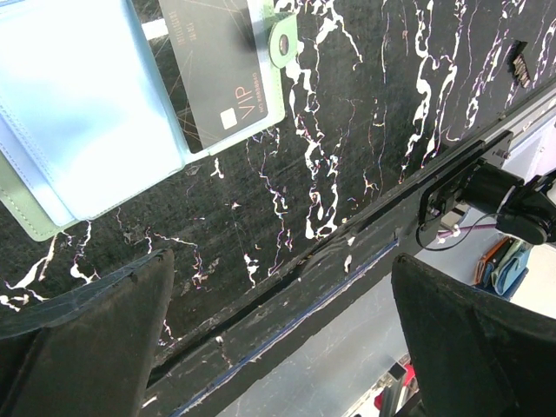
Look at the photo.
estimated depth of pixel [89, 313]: 8.7cm
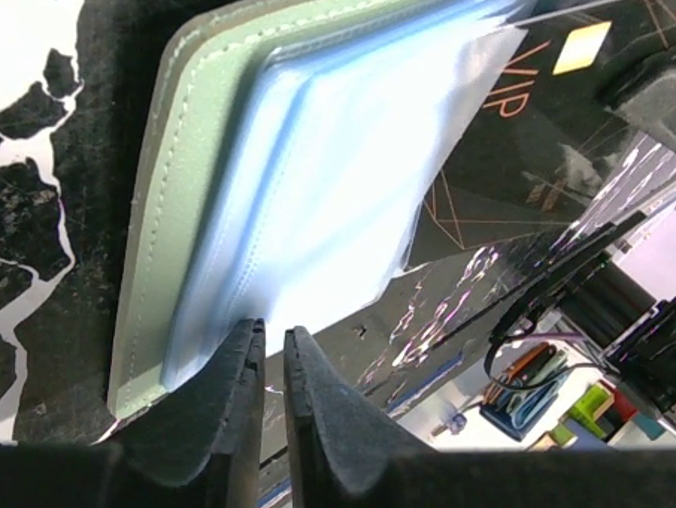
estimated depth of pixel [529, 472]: 3.4cm
